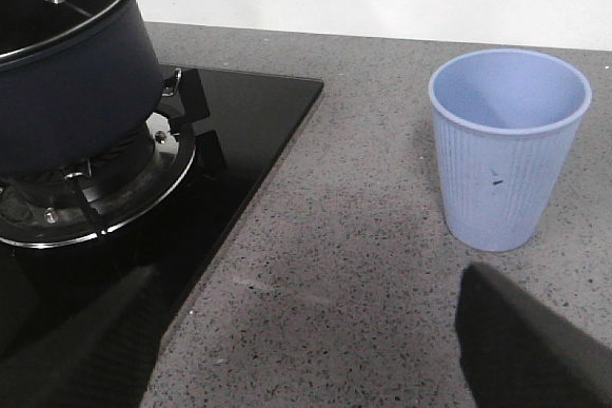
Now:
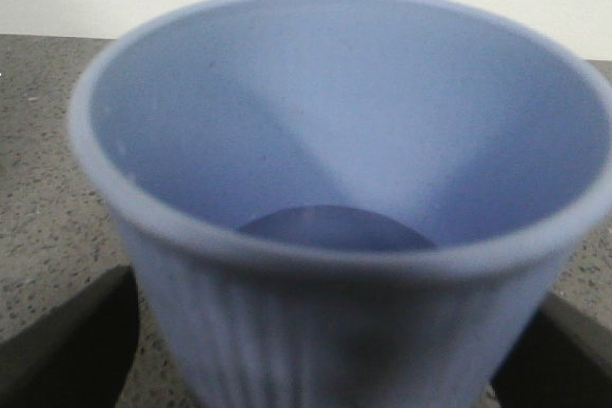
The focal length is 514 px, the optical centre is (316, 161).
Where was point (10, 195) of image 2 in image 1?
[342, 122]
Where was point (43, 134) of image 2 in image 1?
[351, 92]
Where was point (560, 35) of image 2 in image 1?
out of view
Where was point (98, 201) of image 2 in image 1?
[384, 127]
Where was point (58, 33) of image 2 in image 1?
[347, 29]
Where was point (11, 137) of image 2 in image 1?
[335, 93]
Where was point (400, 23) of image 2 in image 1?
[534, 61]
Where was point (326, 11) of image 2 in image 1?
[505, 56]
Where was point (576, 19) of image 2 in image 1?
out of view
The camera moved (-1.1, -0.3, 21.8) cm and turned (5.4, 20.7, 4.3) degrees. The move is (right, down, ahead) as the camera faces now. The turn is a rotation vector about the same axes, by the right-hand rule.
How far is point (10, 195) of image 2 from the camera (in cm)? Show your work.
In image 1: (342, 122)
Lens distortion: small
Without the rotation = (342, 122) rotated by (-5.4, -20.7, -4.3) degrees = (150, 176)
Disparity in x = 150 - 10 = 140 px
Pixels from centre = 150 - 316 = -166 px
Depth = (focal length * move right - pixels from centre * move ahead) / disparity = (514 * (-1.1) - (-166) * 21.8) / 140 = (-565.4 - (-3618.8)) / 140 = 3053.4 / 140 = 21.8 cm
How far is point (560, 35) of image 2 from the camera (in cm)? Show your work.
In image 1: out of view, so can't triangulate
Depth ≈ 33.6 cm
